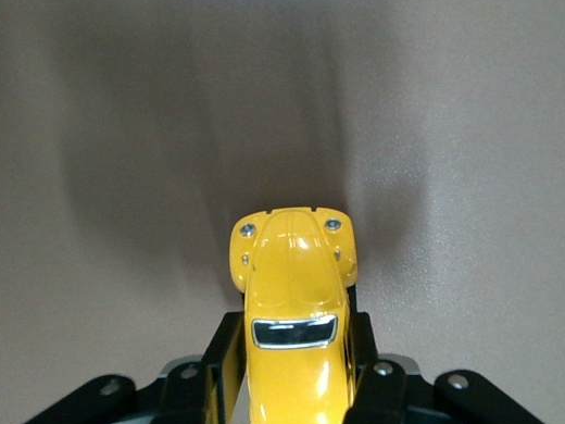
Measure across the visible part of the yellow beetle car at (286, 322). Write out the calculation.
Real size ≈ 3.3 cm
Edges: (246, 322), (348, 322)
Apparent size = 348 − 246 = 102 px
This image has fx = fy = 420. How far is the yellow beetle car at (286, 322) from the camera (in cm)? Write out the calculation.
Distance = focal length × real size ÷ apparent size = 420 × 3.3 ÷ 102 = 13.6 cm
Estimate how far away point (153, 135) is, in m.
0.164
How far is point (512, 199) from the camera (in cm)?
16.6
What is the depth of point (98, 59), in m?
0.159
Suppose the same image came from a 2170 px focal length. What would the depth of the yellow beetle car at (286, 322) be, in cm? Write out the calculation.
Distance = focal length × real size ÷ apparent size = 2170 × 3.3 ÷ 102 = 70.2 cm
